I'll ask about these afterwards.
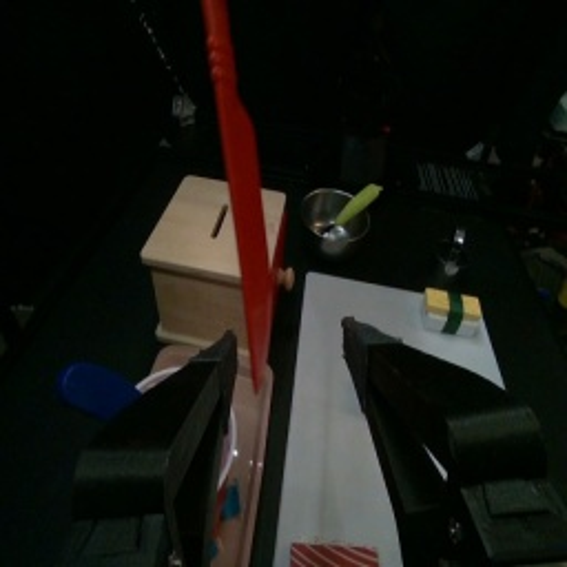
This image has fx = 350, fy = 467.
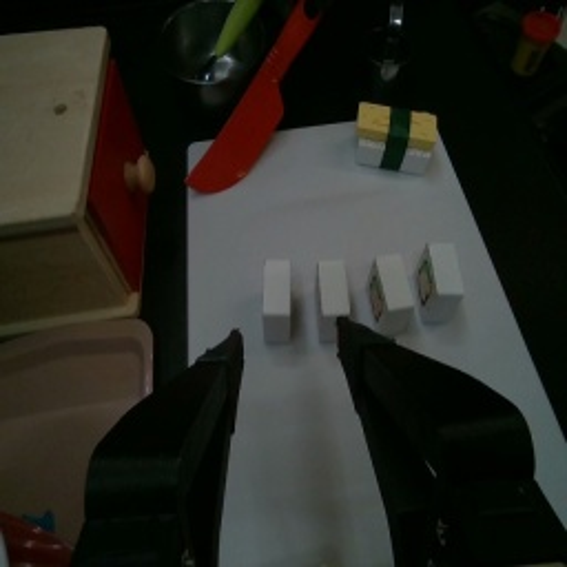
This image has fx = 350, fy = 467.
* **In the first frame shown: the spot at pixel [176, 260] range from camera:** 0.39 meters.
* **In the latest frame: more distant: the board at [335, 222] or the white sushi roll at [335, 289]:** The board.
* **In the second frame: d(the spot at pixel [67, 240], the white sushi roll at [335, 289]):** 0.18 meters.
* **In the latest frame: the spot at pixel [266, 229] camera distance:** 0.33 meters.
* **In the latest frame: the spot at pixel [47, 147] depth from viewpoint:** 0.23 meters.
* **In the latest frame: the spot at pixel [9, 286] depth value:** 0.25 meters.
